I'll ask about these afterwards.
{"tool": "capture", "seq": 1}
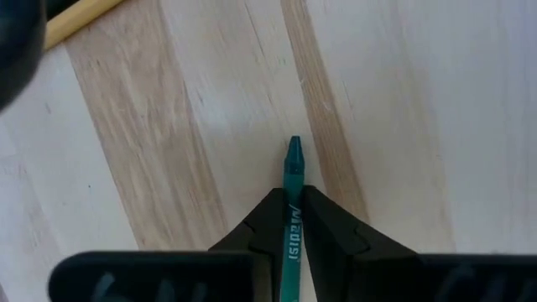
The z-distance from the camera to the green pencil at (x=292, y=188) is 93 mm.
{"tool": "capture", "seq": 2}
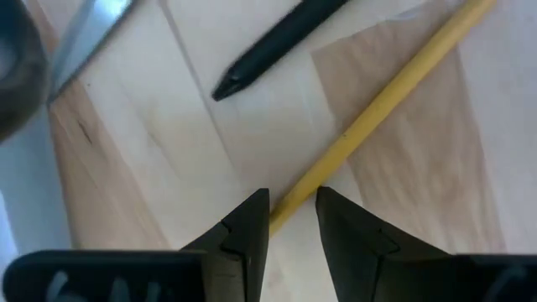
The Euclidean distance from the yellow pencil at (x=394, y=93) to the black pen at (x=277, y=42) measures 44 mm.
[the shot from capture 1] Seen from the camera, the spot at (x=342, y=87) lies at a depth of 84 mm.
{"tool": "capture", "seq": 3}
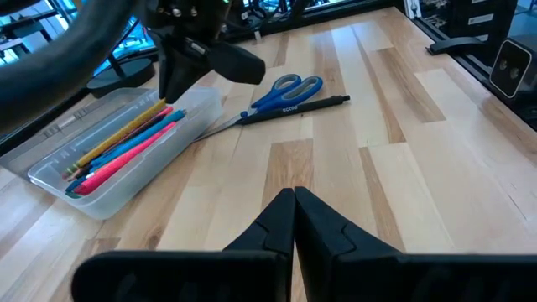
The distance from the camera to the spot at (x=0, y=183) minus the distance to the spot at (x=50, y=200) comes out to 69 mm.
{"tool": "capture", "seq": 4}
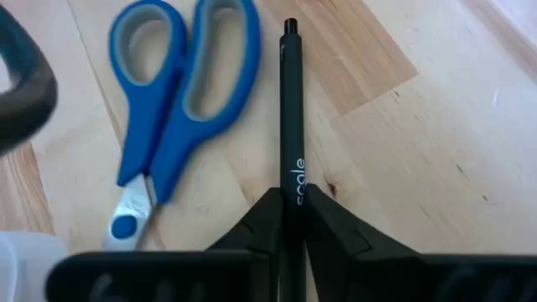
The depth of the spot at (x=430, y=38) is 87 mm.
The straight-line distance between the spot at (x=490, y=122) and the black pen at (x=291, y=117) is 62 mm.
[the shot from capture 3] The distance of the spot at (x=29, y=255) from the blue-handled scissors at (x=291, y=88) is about 342 mm.
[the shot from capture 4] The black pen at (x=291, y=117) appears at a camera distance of 93 mm.
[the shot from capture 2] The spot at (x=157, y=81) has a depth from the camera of 101 mm.
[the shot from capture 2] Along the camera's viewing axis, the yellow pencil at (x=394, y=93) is 94 mm out.
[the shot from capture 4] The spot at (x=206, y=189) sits 89 mm from the camera.
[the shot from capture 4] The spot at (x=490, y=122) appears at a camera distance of 82 mm.
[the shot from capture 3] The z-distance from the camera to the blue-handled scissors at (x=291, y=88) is 377 mm.
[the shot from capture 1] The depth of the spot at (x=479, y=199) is 85 mm.
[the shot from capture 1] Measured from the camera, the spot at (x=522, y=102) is 77 mm away.
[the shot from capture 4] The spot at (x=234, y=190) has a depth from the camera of 89 mm.
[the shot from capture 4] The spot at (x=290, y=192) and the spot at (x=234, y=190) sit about 18 mm from each other.
